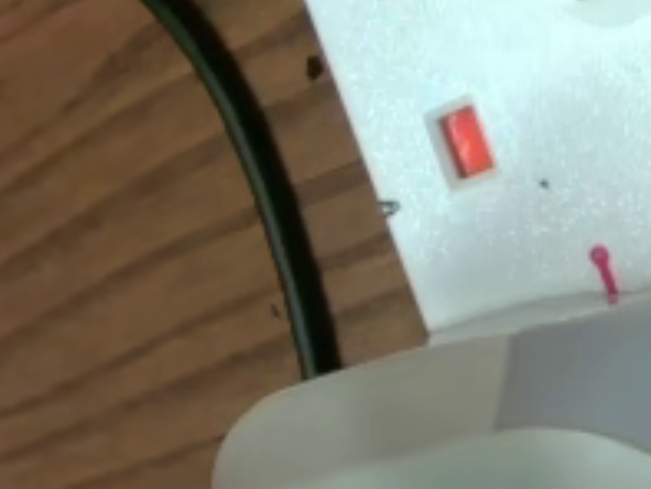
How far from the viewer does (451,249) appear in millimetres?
117

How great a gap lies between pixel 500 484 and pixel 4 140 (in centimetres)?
13.4

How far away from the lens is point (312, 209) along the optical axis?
159mm

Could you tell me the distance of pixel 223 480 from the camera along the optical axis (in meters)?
0.104

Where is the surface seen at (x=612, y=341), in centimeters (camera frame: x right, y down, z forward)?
(2.2, 0.8, 8.0)

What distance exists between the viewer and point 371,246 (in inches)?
6.08

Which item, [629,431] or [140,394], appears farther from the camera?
[140,394]

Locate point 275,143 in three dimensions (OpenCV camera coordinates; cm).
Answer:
(-0.6, -1.5, 16.0)

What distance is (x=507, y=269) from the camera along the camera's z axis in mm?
113

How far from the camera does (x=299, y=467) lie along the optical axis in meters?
0.093

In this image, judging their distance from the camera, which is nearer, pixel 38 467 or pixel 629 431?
pixel 629 431

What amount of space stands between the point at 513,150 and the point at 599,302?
1.8 centimetres

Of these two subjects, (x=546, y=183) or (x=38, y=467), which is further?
(x=38, y=467)

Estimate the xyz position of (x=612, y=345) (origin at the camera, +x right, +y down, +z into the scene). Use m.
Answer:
(0.022, 0.008, 0.080)

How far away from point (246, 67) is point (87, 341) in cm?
5.8

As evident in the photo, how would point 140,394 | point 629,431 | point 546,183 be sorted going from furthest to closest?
point 140,394
point 546,183
point 629,431

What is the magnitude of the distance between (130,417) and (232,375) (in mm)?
24

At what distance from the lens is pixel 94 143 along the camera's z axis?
0.591 feet

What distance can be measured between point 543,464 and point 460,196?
0.043 m

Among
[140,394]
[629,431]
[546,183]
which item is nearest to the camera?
[629,431]

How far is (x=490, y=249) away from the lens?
4.49 inches

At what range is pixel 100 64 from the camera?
0.580 feet

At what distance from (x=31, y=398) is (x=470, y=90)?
11.7cm
